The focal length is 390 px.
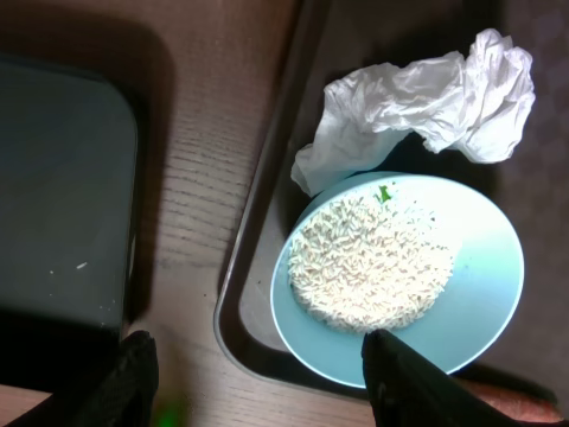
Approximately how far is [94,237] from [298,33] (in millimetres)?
161

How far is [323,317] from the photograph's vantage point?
0.225 meters

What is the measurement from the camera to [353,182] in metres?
0.193

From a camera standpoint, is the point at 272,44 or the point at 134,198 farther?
the point at 134,198

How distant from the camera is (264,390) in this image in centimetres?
27.5

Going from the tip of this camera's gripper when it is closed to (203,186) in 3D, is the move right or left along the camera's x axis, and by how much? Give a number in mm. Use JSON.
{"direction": "left", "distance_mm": 38}

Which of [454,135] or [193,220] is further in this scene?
[193,220]

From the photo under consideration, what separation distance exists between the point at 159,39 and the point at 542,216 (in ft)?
0.753

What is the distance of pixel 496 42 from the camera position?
0.524 feet

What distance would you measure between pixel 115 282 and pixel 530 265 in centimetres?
25.3

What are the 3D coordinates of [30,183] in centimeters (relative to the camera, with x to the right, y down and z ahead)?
(-14.5, -1.7, 20.8)

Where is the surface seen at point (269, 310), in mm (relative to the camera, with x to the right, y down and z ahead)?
(-10, 62, 247)

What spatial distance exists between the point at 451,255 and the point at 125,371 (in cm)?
19.7

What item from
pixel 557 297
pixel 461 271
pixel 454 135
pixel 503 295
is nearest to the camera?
pixel 454 135

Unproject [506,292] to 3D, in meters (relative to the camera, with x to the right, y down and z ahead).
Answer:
(0.108, 0.039, 0.196)

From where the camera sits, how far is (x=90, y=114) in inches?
7.65

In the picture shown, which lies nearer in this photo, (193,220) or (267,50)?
(267,50)

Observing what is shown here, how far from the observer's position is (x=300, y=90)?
196 millimetres

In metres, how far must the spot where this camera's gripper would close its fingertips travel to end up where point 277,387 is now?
0.201

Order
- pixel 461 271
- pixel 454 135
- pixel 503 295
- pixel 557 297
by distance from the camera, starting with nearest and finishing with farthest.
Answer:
pixel 454 135, pixel 503 295, pixel 461 271, pixel 557 297

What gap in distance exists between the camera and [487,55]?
161 millimetres

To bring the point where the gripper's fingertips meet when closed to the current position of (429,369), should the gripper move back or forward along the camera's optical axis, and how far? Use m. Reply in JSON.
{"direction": "back", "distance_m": 0.023}

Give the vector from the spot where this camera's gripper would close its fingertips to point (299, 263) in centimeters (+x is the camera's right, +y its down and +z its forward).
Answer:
(1.6, -0.6, 12.0)

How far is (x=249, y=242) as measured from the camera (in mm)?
227

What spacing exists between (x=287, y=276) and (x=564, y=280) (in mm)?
172

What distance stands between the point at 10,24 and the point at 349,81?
0.170 metres

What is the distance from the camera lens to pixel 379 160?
0.201m
